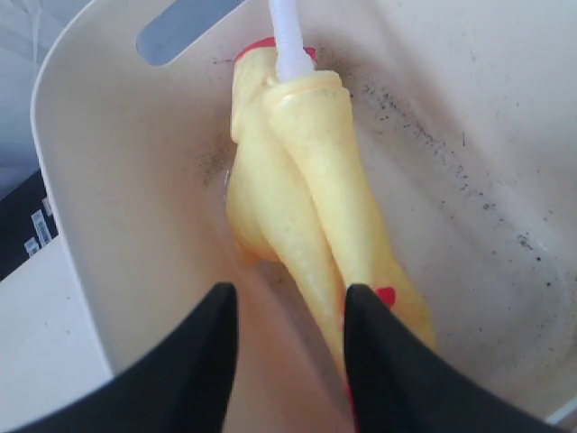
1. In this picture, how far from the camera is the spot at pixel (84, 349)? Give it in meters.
0.318 m
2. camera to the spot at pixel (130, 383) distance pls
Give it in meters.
0.070 m
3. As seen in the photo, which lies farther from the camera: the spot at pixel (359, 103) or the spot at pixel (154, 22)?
the spot at pixel (359, 103)
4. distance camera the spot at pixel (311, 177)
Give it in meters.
0.187 m
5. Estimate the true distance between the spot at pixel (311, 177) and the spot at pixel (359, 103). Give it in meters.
0.145 m
